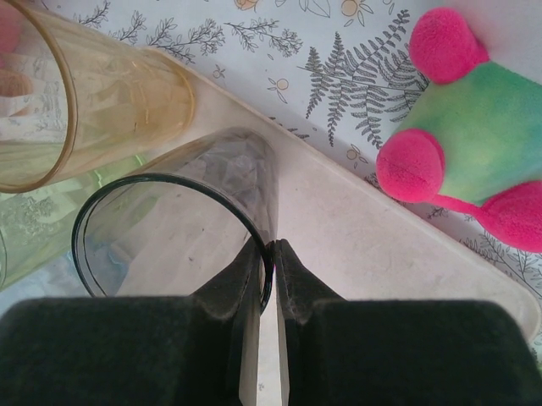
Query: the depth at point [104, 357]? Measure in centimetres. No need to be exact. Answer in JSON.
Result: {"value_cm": 3}
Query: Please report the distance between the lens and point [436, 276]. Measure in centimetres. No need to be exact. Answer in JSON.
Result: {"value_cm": 26}
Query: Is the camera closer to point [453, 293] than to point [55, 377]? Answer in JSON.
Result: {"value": false}
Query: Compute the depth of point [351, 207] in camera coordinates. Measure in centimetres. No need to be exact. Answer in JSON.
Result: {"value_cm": 26}
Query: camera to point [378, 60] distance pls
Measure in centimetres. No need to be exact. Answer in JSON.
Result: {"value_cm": 23}
